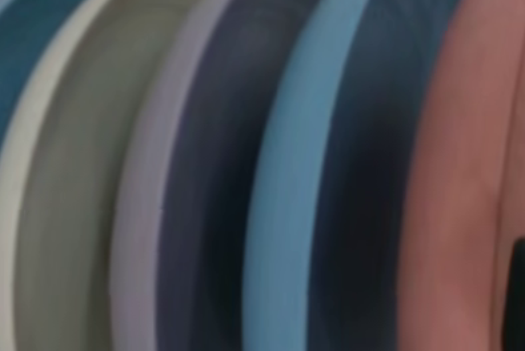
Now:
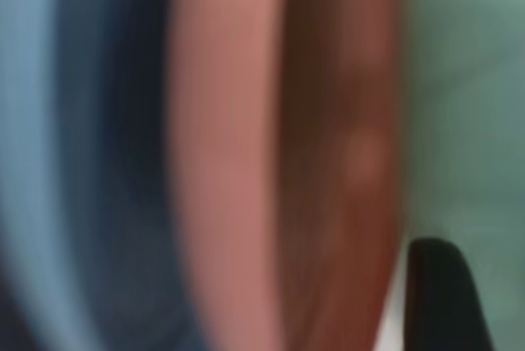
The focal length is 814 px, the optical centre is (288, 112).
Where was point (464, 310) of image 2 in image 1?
on the gripper
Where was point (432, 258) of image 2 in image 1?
on the gripper
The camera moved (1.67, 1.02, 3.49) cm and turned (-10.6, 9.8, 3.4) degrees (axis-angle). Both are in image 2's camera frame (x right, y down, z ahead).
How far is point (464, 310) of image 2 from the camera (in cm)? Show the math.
Same point in image 1: it moves with the camera, so can't triangulate
Estimated depth ≈ 10.2 cm
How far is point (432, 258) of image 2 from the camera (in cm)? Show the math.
Same point in image 1: it moves with the camera, so can't triangulate
Estimated depth ≈ 11.7 cm
